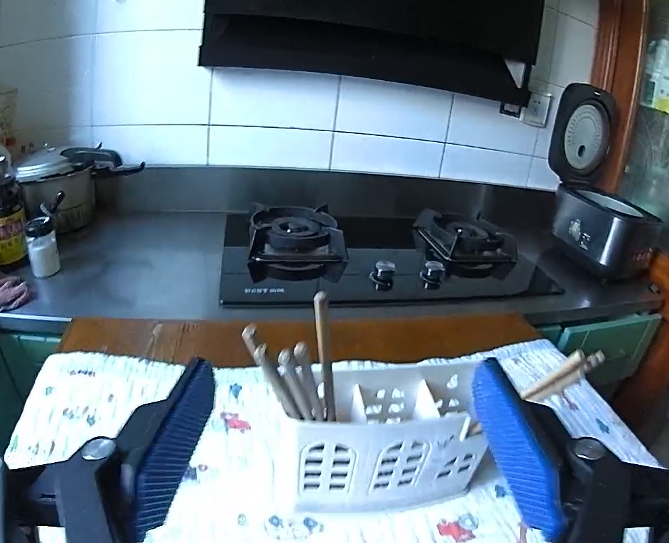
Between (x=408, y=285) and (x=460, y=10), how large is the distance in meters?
0.707

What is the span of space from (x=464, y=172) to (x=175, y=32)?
0.906 m

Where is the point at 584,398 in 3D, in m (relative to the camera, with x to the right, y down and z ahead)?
(0.367, 0.192, 0.522)

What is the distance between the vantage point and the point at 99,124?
3.045ft

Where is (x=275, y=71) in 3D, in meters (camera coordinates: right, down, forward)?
(-0.151, -0.502, 0.967)

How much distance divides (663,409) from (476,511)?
3.513 feet

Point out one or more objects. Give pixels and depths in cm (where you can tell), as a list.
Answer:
- open rice cooker (599, 216): 90.5 cm
- steel counter (164, 251): 84.2 cm
- white utensil caddy (383, 455): 31.4 cm
- lidded pot (56, 184)
- two-burner gas hob (381, 257)
- wooden table (202, 336): 59.3 cm

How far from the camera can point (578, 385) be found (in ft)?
1.799

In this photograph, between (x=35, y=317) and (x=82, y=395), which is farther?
(x=35, y=317)

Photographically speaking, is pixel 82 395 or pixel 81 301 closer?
pixel 82 395

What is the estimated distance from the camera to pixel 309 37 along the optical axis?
2.917 feet

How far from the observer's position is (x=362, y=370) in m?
0.350

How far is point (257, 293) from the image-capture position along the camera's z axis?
741 millimetres

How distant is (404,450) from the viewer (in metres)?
0.314

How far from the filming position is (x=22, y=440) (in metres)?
0.353

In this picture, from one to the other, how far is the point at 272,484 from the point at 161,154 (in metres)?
0.901

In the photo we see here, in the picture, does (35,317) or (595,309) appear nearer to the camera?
(35,317)

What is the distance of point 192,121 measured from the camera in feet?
3.227
